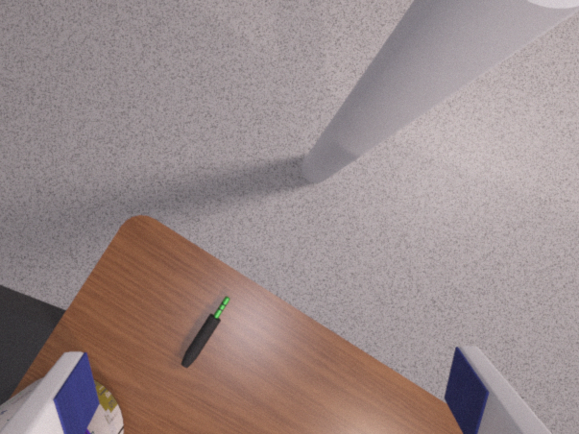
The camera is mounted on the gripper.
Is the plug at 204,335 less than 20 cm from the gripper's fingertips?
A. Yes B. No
A
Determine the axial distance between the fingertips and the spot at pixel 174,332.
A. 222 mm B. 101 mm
B
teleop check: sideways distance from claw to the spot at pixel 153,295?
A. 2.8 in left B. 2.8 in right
A
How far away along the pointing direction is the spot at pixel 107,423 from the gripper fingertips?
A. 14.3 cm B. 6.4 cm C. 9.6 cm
B
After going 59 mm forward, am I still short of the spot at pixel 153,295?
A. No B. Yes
B
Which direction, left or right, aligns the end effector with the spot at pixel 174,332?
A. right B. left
B
